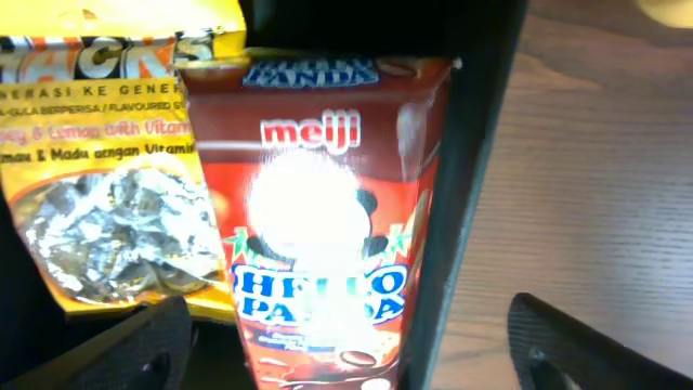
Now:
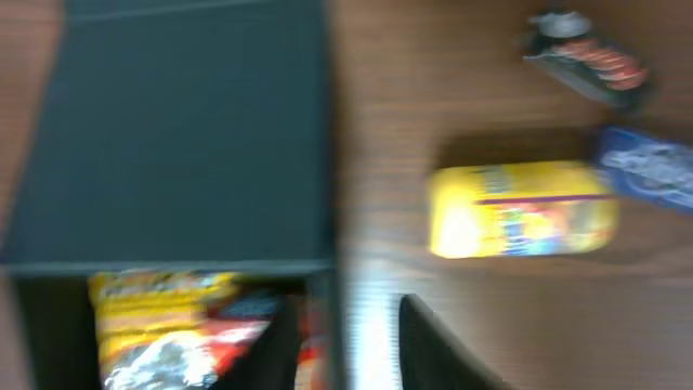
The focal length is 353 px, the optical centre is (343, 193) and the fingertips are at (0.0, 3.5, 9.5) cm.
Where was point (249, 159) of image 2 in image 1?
out of view
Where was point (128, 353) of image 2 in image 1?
[63, 192]
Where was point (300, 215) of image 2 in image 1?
out of view
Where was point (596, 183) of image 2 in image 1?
out of view
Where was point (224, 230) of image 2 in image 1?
out of view
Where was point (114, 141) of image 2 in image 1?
out of view
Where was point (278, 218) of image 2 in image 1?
out of view
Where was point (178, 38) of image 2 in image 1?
out of view
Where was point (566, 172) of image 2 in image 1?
out of view
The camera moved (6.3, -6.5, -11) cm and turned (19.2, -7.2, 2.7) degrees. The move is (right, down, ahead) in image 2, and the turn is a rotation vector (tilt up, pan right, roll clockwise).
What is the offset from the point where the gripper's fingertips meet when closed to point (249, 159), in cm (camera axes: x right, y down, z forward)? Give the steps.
Match in image 1: out of view, so can't triangulate
Depth ≈ 20.8 cm
Right of the camera = (x − centre x) × depth / focal length = (249 − 343) × 20.8 / 353 = -5.5 cm
Down from the camera = (y − centre y) × depth / focal length = (159 − 193) × 20.8 / 353 = -2.0 cm
From the fingertips = (right, down, depth) − fingertips = (-5.5, -2.0, 20.8) − (0.0, 3.5, 9.5) = (-5.5, -5.5, 11.3) cm
If I closed now, would that point be between the fingertips? no
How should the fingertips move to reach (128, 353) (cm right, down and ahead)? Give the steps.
Match in image 1: (63, 192)
Lens distortion: small, but the parallax is too slight for a reliable depth
Depth ≈ 25.5 cm
Right of the camera ≈ -15.8 cm
Down from the camera ≈ 11.8 cm
From the fingertips = (right, down, depth) − fingertips = (-15.8, 11.8, 25.5) − (0.0, 3.5, 9.5) = (-15.8, 8.3, 16.0) cm
If I closed now, would that point be between the fingertips? no
